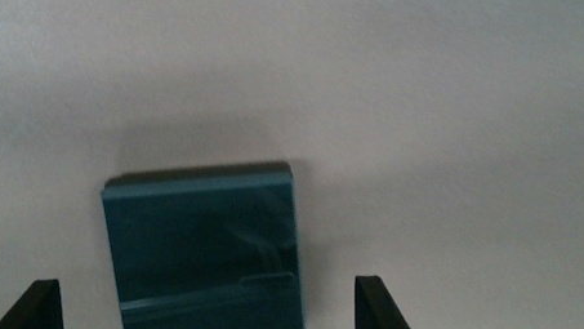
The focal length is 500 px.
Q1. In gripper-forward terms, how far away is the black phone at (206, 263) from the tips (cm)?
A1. 1.7

